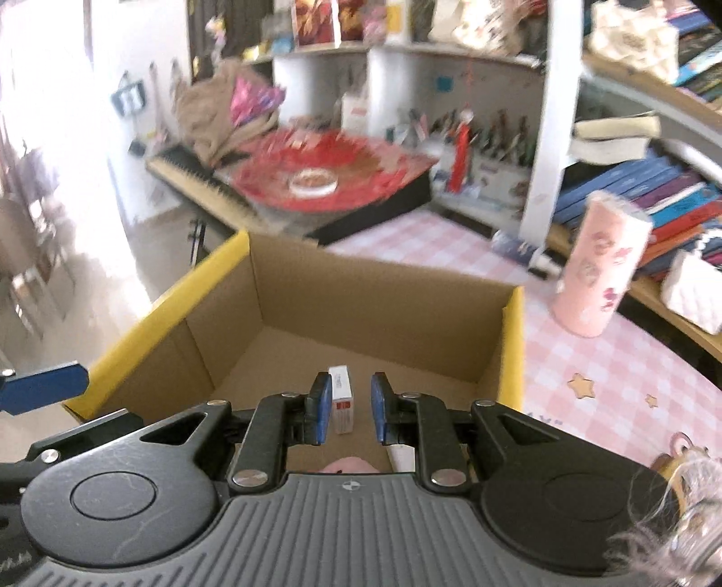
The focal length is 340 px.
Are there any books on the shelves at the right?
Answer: Yes, there are books stacked on the shelves at the right.
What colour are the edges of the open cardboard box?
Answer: The edges of the box are yellow.
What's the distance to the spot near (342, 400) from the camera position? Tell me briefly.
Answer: Depth: 22.5cm.
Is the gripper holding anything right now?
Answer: No, its jaws are open and nothing is gripped between them.
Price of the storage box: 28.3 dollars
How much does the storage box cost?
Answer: The storage box costs 28.3 dollars.
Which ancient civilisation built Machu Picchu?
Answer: The Inca
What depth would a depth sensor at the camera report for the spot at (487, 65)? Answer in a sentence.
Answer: It's 59.1cm away.
